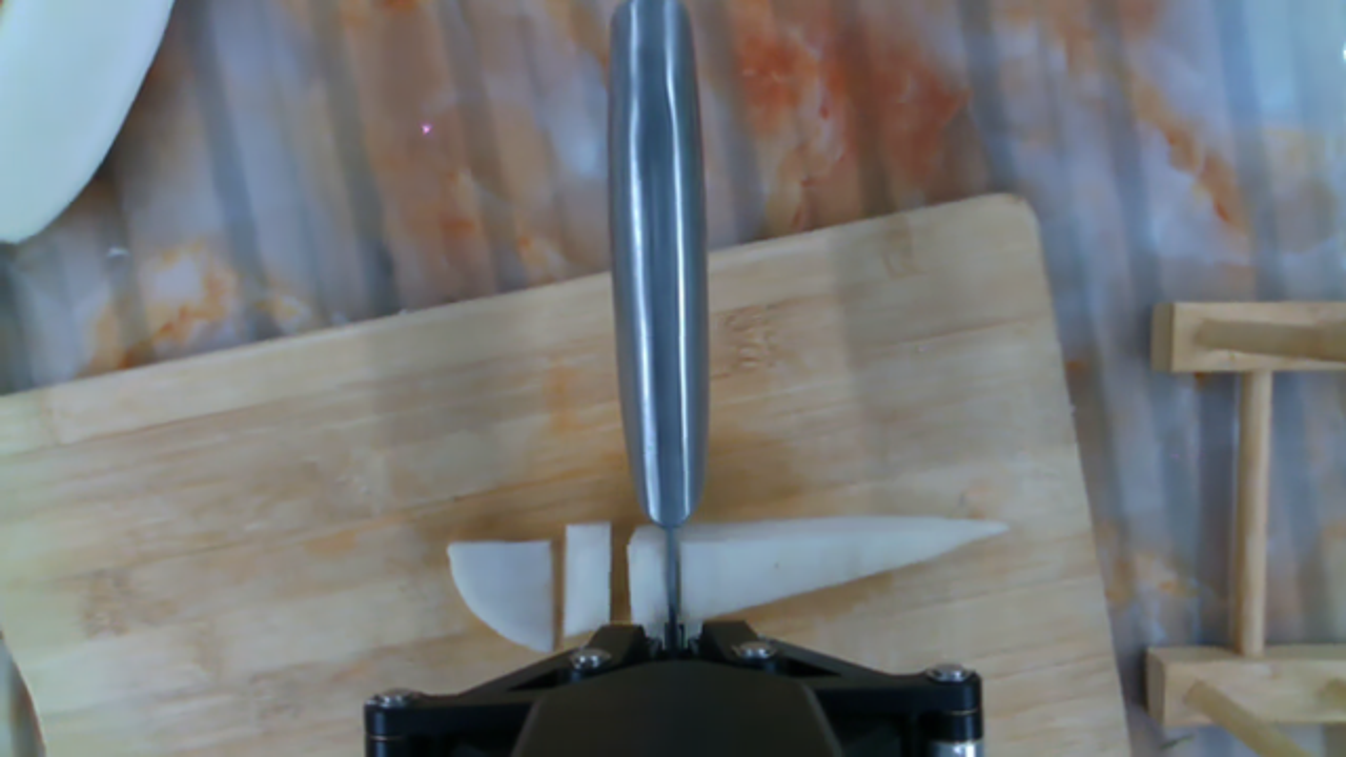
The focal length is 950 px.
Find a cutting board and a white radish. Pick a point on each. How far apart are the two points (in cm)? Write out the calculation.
Cutting board: pixel (245, 484), depth ~ 29.4 cm
White radish: pixel (501, 568), depth ~ 28.9 cm
Difference in the image plane ~ 8.4 cm
Depth difference = 29.4 - 28.9 = 0.5 cm
Total distance = sqrt(difference in the image plane**2 + depth difference**2) = sqrt(8.4**2 + 0.5**2) = 8.4 cm
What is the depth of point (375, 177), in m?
0.304
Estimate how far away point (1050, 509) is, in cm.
29.6
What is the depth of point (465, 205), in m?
0.305
